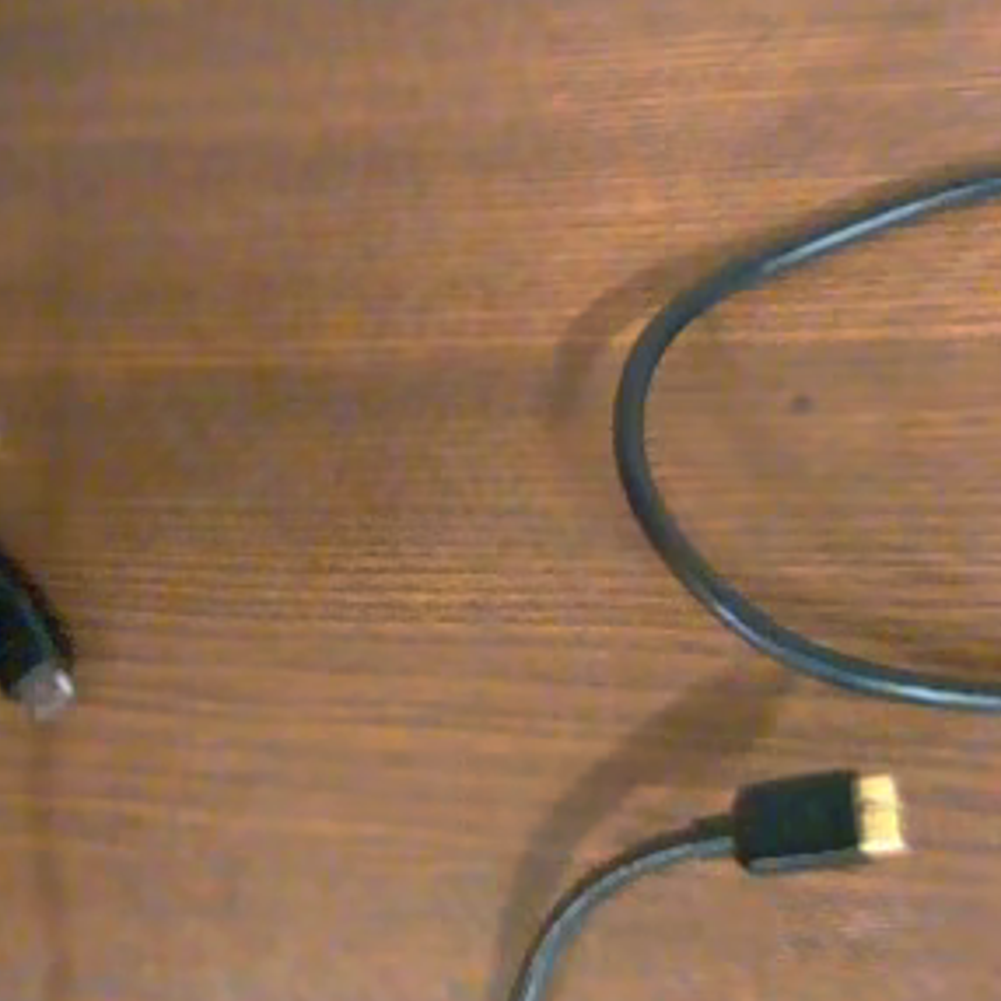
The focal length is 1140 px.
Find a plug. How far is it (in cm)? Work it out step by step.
Location: (820, 817)
Edges: (732, 831), (902, 810)
Size in the image = sqrt((902 - 732)^2 + (831 - 810)^2) = 171 px
Actual size ≈ 3.0 cm
Distance = focal length * actual size / size in the image = 1140 * 3.0 / 171 = 20.0 cm
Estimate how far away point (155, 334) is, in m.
0.26
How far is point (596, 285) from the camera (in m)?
0.23
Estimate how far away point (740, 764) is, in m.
0.21
